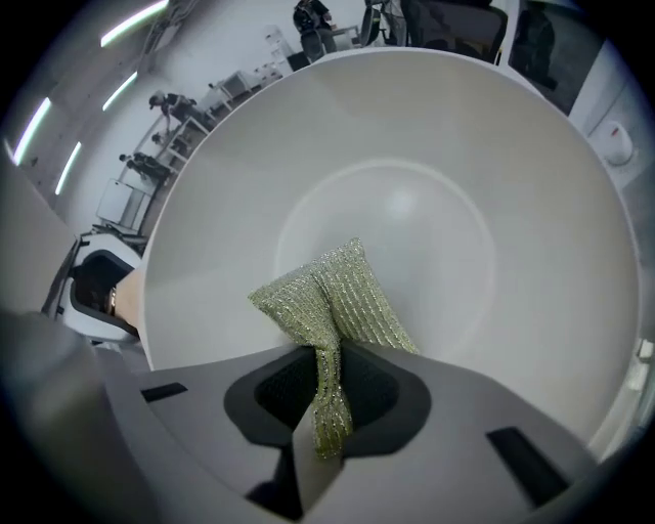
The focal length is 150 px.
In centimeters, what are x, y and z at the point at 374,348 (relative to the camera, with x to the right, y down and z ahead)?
(2.6, 5.3, 8.8)

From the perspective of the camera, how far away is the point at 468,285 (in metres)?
0.099

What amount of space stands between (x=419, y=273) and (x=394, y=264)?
0.068ft

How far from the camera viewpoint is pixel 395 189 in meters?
0.124

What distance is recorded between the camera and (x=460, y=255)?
0.105m

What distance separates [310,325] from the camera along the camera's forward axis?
0.321 ft

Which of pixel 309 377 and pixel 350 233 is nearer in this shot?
pixel 309 377

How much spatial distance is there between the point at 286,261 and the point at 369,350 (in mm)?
101

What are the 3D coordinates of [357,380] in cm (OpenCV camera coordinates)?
(1.5, 6.9, 7.9)

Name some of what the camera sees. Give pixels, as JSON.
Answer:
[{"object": "gold-green mesh scrubber", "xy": [333, 298]}]

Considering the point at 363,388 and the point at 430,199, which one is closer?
the point at 363,388

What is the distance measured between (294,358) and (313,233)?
0.099 meters

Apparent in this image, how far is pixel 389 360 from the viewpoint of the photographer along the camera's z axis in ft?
0.231

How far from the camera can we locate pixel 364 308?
11.0cm

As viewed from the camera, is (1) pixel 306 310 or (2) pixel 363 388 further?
(1) pixel 306 310

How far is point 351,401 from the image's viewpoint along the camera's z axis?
0.085m

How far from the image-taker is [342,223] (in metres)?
0.131
